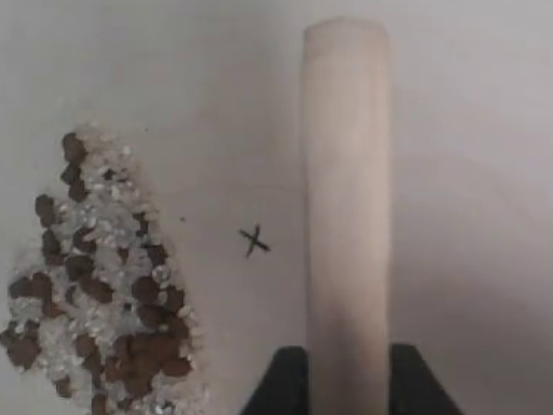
Tell me whether the surface at (113, 213) is closer to the camera than the handle at (349, 200). Write 1 for yes and 0 for no.
0
how far is it the handle at (349, 200) to the surface at (297, 333)
Answer in a sentence.
From the handle at (349, 200) to the surface at (297, 333) it is 10.1 cm.
what depth is the surface at (184, 253) at
Answer in a sentence.
The z-distance from the camera to the surface at (184, 253) is 20.4 cm.
Estimate depth: the surface at (297, 333). Answer in a sentence.
The surface at (297, 333) appears at a camera distance of 17.7 cm.
the surface at (201, 191) or the surface at (432, 169) nearer to camera
Answer in a sentence.
Comparing the surface at (201, 191) with the surface at (432, 169), the nearer to the camera is the surface at (432, 169).
